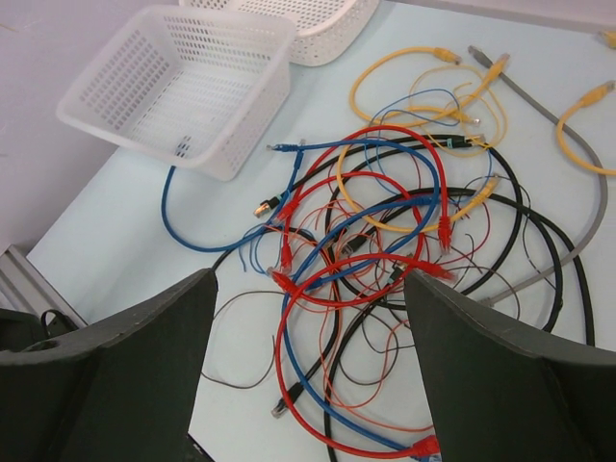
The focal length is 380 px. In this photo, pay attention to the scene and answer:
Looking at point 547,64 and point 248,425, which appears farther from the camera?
point 547,64

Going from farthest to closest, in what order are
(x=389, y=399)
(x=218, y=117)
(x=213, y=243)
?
(x=218, y=117) → (x=213, y=243) → (x=389, y=399)

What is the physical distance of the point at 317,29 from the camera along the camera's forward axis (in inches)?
20.75

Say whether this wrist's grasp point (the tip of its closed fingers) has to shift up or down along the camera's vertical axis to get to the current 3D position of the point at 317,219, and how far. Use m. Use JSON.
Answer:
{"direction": "up", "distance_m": 0.035}

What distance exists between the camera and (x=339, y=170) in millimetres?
499

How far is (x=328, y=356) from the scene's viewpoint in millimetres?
421

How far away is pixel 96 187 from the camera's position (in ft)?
2.15

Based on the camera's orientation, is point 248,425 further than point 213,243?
No

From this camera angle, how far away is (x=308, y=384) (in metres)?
0.41

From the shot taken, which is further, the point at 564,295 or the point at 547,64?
the point at 547,64

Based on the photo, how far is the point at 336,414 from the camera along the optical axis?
15.24 inches

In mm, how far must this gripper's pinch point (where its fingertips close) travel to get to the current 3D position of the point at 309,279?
283

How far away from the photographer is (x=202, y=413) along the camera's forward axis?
43.9 cm

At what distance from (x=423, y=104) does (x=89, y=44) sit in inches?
21.73

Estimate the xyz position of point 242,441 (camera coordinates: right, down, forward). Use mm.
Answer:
(-78, 230, 413)

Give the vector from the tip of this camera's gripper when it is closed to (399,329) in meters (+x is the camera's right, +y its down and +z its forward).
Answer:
(0.097, 0.088, 0.261)

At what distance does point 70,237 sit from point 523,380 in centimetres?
71.3

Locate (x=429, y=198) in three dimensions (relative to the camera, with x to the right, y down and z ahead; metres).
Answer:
(0.138, -0.041, 0.442)

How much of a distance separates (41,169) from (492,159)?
713 millimetres

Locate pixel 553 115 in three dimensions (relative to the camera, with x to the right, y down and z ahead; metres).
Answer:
(0.297, -0.144, 0.457)

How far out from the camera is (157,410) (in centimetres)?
9.3

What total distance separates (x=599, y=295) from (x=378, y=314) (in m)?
0.22

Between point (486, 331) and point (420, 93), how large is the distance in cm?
51.4

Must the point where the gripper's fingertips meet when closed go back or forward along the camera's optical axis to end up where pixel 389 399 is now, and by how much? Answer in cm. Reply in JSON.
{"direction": "forward", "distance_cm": 23.7}

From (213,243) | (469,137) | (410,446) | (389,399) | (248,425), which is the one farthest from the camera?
(213,243)

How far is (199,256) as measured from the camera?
52.9 centimetres

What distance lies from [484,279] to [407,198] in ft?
0.42
